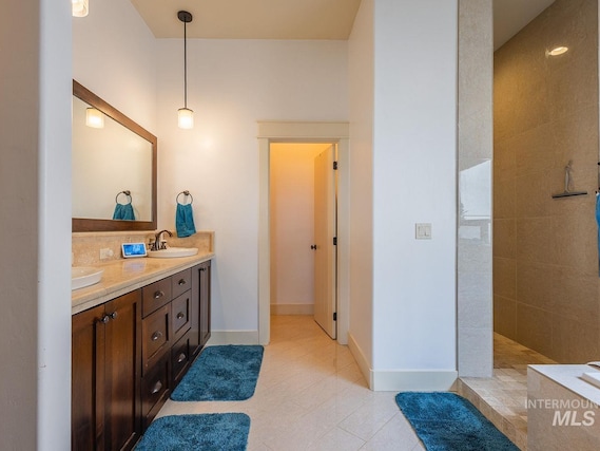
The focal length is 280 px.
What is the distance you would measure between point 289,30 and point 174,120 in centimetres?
141

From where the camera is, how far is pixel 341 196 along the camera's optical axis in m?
2.83

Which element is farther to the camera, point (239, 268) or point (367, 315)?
point (239, 268)

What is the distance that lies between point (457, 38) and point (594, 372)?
211 centimetres

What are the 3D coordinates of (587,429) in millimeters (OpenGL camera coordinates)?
(1079, -765, -1098)

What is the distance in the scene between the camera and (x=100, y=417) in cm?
110

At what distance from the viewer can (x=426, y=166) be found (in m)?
2.04

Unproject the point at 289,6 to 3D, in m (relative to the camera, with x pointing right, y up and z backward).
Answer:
(-0.09, 1.84, -2.39)

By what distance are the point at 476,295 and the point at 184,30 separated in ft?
11.0

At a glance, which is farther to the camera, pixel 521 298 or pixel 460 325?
pixel 521 298

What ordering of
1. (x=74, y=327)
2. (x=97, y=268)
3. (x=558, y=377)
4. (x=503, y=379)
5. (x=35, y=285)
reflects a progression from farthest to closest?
1. (x=503, y=379)
2. (x=97, y=268)
3. (x=558, y=377)
4. (x=74, y=327)
5. (x=35, y=285)

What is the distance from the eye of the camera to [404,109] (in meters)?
2.03

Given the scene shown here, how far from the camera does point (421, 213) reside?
2.04 metres

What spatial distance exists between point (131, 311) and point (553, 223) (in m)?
3.03

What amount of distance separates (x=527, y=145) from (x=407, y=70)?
1.41 metres

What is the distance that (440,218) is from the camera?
2.04m

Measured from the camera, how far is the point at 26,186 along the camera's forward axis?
0.79 m

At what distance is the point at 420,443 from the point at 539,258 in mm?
1870

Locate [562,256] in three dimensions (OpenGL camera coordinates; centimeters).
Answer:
(204, -24, -227)

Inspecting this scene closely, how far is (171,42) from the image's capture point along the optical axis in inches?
109

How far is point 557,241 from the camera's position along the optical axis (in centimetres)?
231

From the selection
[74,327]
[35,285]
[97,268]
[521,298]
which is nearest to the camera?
[35,285]
